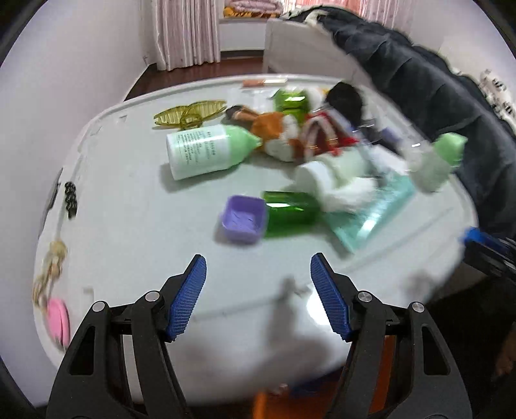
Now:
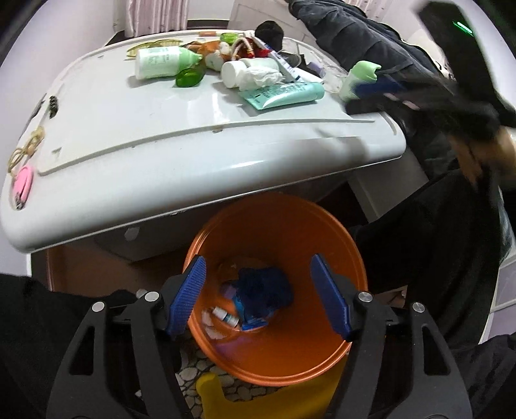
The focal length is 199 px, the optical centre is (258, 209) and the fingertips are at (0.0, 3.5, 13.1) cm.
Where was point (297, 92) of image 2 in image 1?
[390, 203]
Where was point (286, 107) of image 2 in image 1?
[378, 230]
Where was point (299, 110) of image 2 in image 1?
[390, 227]
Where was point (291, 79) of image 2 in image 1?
[381, 182]
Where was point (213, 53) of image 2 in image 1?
[277, 138]
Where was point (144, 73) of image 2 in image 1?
[182, 174]
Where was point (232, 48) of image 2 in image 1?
[303, 131]
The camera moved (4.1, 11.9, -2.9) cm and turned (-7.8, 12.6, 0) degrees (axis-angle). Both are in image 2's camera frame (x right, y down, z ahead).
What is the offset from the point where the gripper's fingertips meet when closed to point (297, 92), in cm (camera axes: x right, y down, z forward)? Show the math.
Same point in image 1: (390, 203)
Lens distortion: too large to triangulate
Depth ≈ 21.4 cm
Right of the camera ≈ 4.9 cm
Down from the camera ≈ -14.8 cm
From the fingertips = (right, down, depth) - fingertips = (4.9, -14.8, 21.4) - (0.0, 3.5, 13.1) = (4.9, -18.3, 8.3) cm
Between the fingers? no
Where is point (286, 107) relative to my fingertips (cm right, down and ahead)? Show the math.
Same point in image 1: (378, 230)
Lens distortion: too large to triangulate
Depth ≈ 22.4 cm
Right of the camera ≈ 3.5 cm
Down from the camera ≈ -12.8 cm
From the fingertips = (right, down, depth) - fingertips = (3.5, -12.8, 22.4) - (0.0, 3.5, 13.1) = (3.5, -16.3, 9.3) cm
Between the fingers? no
